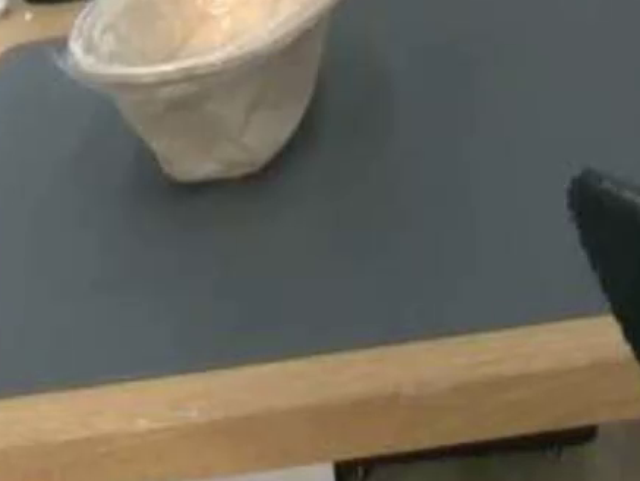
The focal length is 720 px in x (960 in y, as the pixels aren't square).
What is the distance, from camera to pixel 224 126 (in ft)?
0.95

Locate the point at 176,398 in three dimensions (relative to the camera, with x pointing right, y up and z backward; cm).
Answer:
(-4.4, -3.6, -21.5)

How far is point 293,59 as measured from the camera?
0.970 feet

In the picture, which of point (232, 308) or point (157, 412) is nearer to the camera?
point (157, 412)

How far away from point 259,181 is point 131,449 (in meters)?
0.14

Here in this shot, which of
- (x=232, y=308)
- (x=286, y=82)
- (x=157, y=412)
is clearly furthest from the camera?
(x=286, y=82)

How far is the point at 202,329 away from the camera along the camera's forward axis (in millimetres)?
243

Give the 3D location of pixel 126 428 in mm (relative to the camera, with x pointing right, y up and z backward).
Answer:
(-57, -42, -206)

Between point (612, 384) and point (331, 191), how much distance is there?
132 millimetres

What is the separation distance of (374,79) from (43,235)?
0.649ft

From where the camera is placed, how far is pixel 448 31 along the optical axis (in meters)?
0.46

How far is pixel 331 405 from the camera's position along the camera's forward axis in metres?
0.21

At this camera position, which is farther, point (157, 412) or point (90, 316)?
point (90, 316)

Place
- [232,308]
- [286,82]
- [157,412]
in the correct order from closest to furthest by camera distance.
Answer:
[157,412] → [232,308] → [286,82]

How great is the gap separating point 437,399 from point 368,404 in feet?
0.06

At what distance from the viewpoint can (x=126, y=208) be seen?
1.044ft

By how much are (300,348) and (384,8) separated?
0.33 metres

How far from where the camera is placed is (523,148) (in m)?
0.33

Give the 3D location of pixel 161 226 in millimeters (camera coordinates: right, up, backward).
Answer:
(-69, 4, -302)

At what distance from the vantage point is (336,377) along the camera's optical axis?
0.711 feet

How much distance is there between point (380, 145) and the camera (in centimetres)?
34.4

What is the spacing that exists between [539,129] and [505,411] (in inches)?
6.09
